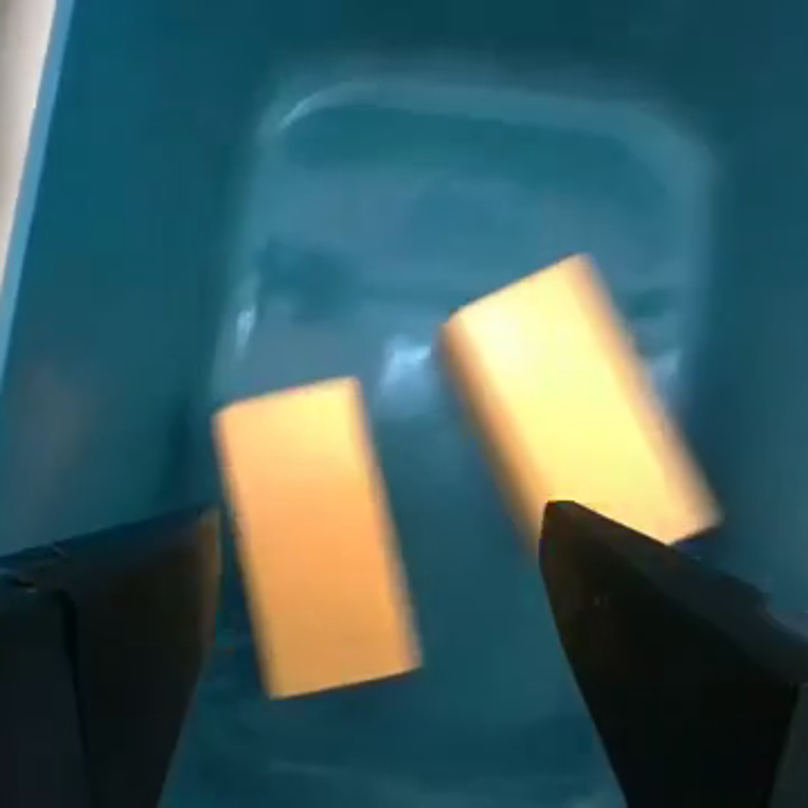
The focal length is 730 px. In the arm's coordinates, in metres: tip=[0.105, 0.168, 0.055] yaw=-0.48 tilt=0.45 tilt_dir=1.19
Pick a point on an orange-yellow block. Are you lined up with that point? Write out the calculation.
Orange-yellow block: at (333, 620)
Spot straight below the gripper: (373, 526)
Gap right in the image ~ -0.008 m
Gap up in the image ~ -0.018 m
Image right, in the arm's axes = (cos(yaw), sin(yaw)) = (cos(-0.48), sin(-0.48)) = (0.887, -0.462)
Image up, in the arm's axes = (-sin(yaw), cos(yaw)) = (0.462, 0.887)
Move = gap right * image right + gap up * image up = -0.008 * (0.887, -0.462) + (-0.018) * (0.462, 0.887) = (-0.015, -0.012) m
Target = tip + move = (0.105, 0.168) + (-0.015, -0.012) = (0.090, 0.156) m
Length of the move = sqrt((-0.015)**2 + (-0.012)**2) = 0.019 m
Lined up (within 0.02 m)? 0.019 < 0.02, so yes
